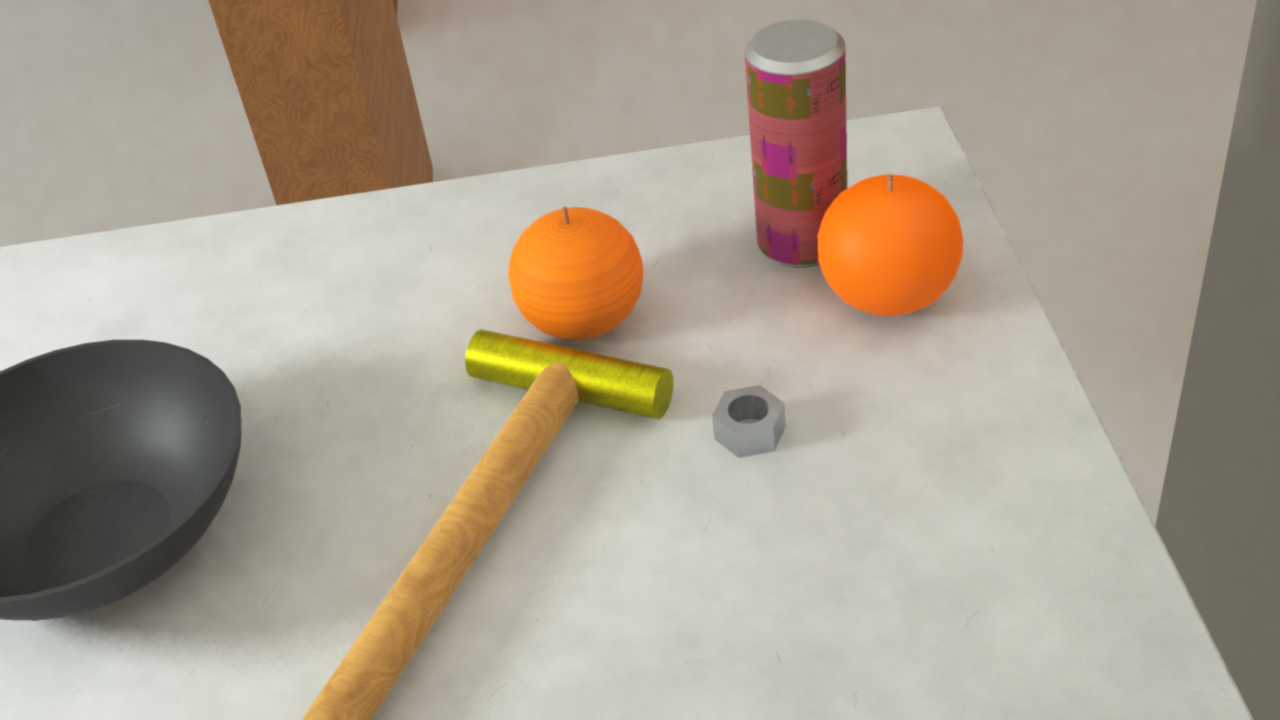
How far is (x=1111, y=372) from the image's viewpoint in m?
2.024

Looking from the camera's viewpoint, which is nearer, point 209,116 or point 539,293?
point 539,293

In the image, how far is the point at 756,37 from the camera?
766 millimetres

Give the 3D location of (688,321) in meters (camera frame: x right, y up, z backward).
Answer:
(0.027, 0.022, -0.805)

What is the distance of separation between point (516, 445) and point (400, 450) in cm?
7.7

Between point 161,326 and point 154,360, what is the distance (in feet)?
0.351

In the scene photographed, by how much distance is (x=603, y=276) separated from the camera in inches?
29.90

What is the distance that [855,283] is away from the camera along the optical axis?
0.756 meters

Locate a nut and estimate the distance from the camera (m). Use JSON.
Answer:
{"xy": [746, 409], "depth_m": 0.737}

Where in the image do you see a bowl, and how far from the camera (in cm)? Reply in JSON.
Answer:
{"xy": [108, 470], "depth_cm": 75.6}

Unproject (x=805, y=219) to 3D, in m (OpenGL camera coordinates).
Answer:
(0.092, 0.078, -0.803)

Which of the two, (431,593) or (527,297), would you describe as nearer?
(431,593)

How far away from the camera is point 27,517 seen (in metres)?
0.736

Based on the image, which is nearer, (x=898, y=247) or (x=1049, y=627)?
(x=1049, y=627)

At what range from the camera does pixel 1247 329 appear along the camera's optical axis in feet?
3.333

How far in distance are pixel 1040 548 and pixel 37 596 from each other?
44.6 cm

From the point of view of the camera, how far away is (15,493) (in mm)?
742

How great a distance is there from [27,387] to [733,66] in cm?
214.7

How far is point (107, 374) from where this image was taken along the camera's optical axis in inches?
29.90
